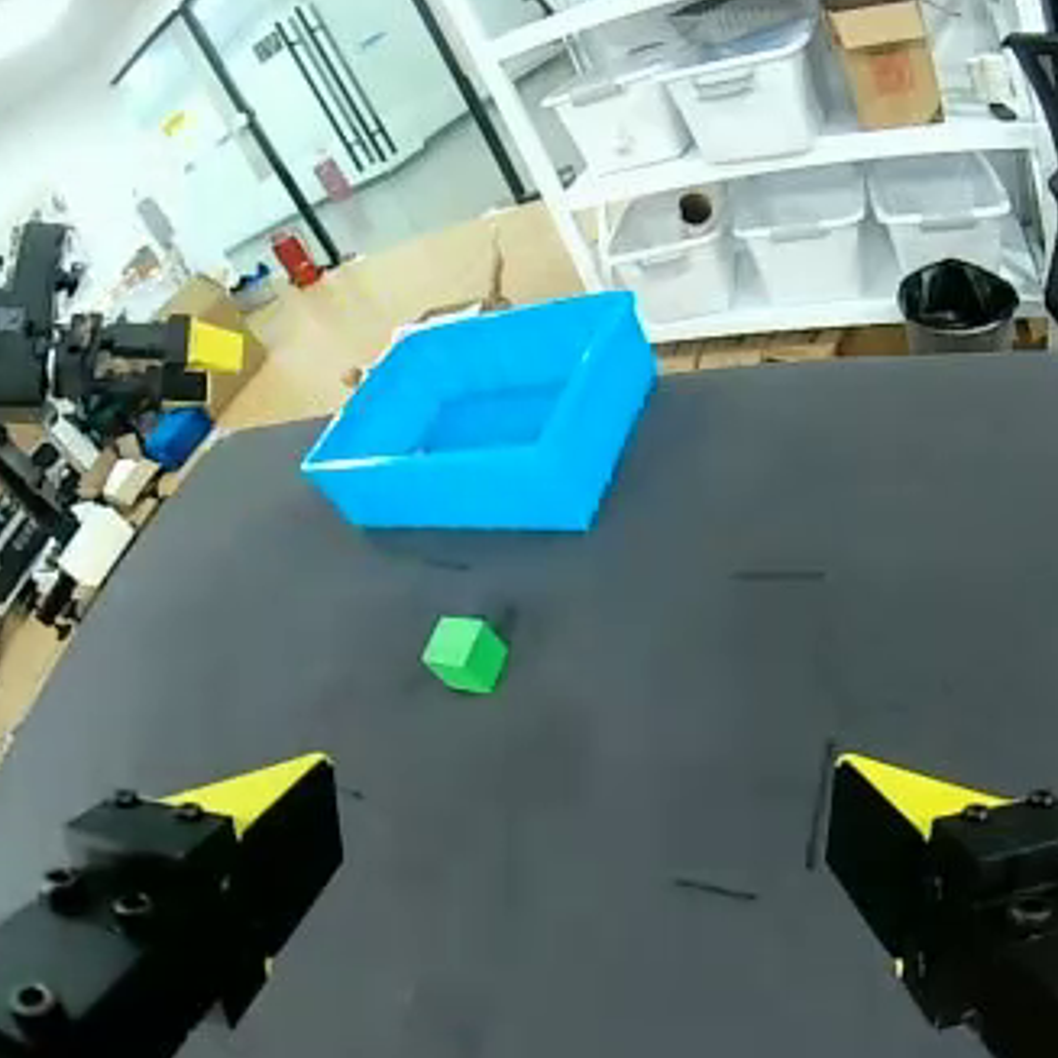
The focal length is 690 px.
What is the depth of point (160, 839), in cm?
6.3
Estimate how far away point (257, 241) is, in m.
3.912
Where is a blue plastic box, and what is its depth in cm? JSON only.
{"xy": [490, 422], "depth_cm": 54.3}
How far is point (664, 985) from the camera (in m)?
0.227
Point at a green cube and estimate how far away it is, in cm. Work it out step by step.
Position in the image: (467, 655)
Edge pixels: (429, 641), (502, 665)
Size in the image = √((502 − 429)² + (665 − 641)²) = 77 px
True size ≈ 4.2 cm
Distance = focal length × true size ÷ size in the image = 690 × 4.2 ÷ 77 = 37.6 cm
